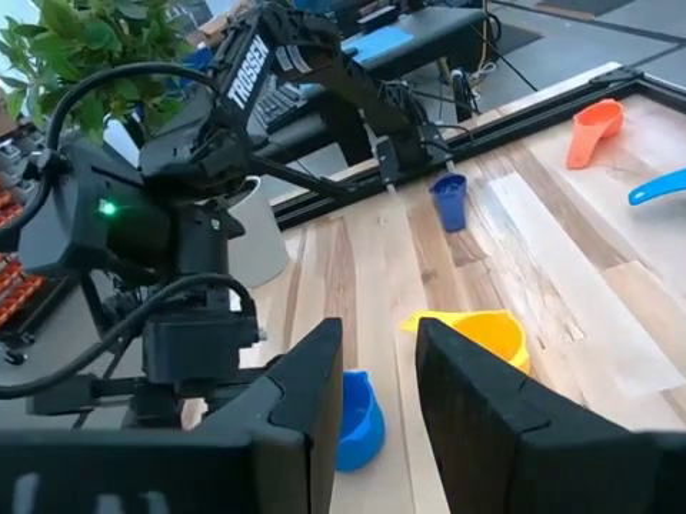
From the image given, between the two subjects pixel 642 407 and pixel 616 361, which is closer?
pixel 642 407

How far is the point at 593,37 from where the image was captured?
12.025 feet

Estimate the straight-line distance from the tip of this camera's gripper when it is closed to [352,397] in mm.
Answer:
312

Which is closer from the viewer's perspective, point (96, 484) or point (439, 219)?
point (96, 484)

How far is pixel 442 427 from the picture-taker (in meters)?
0.087

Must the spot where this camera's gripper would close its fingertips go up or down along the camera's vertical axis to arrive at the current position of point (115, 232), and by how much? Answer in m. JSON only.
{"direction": "up", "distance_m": 0.034}

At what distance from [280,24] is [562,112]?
20.72 inches

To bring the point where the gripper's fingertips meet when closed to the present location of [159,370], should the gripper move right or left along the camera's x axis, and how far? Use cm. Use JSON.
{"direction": "left", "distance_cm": 11.8}

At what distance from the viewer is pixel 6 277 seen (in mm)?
3118

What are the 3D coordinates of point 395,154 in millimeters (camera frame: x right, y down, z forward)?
(90, -178, 813)

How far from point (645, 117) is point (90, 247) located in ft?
2.426

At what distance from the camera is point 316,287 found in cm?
66.6

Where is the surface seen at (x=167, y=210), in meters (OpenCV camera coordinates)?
(-0.116, -0.031, 0.306)

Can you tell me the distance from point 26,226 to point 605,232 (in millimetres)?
534

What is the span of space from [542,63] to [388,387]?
391.0 centimetres

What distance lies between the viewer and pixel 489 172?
0.735m

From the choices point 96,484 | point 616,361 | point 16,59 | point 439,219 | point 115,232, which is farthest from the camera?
point 439,219

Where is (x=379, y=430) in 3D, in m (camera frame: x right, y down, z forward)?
(0.031, 0.147, 0.394)

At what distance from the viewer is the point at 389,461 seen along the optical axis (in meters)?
0.392

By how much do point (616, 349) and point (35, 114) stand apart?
655 millimetres

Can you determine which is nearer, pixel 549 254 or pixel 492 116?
pixel 549 254

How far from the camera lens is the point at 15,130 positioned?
3.423 m

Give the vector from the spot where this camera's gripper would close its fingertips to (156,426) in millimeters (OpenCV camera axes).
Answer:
(-121, 82, 166)

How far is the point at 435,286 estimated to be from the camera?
22.02 inches

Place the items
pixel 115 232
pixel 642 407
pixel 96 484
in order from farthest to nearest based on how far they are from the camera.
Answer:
1. pixel 642 407
2. pixel 115 232
3. pixel 96 484

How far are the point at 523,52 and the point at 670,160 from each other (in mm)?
4056

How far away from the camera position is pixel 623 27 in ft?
11.822
